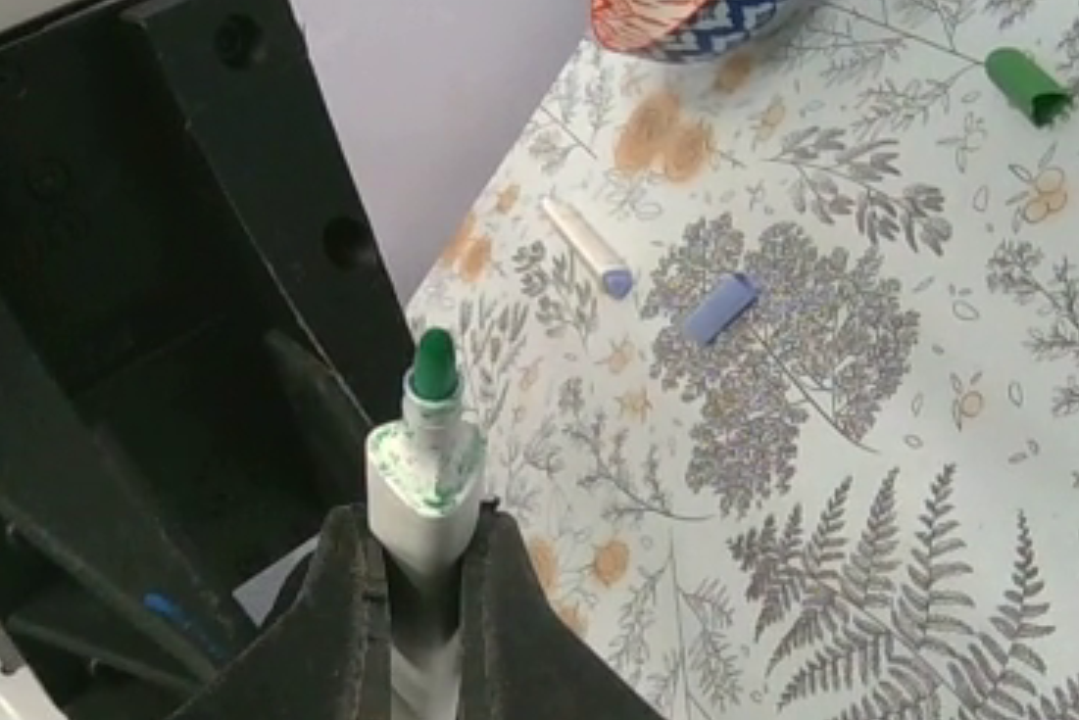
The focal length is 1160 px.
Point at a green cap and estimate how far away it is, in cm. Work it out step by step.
Location: (1024, 80)
Endpoints: (990, 52), (1059, 112)
Span in the image = sqrt((1059 - 990)**2 + (112 - 52)**2) = 91 px
Actual span ~ 3.0 cm
Depth = focal length * actual span / span in the image = 1160 * 3.0 / 91 = 38.2 cm
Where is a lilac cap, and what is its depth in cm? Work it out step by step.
Location: (718, 301)
Endpoints: (689, 339), (751, 277)
Span in the image = sqrt((751 - 689)**2 + (339 - 277)**2) = 88 px
Actual span ~ 3.4 cm
Depth = focal length * actual span / span in the image = 1160 * 3.4 / 88 = 44.8 cm
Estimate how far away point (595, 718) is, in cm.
8.1
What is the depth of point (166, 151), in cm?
17.2
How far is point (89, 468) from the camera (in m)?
0.151
